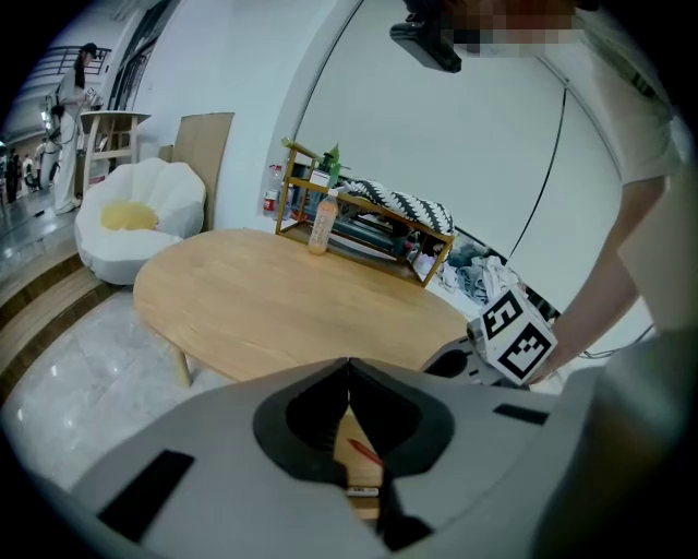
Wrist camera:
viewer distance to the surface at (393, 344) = 0.33 metres
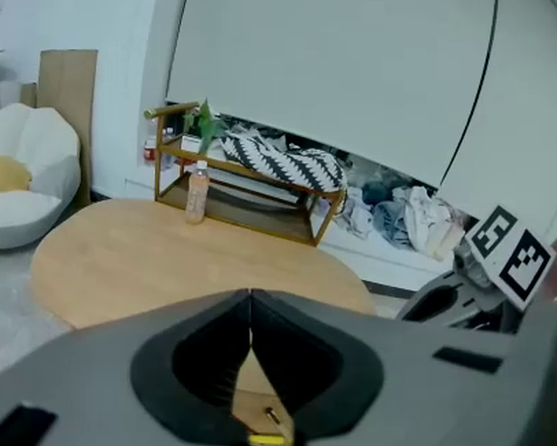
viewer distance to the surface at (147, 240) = 0.55 metres
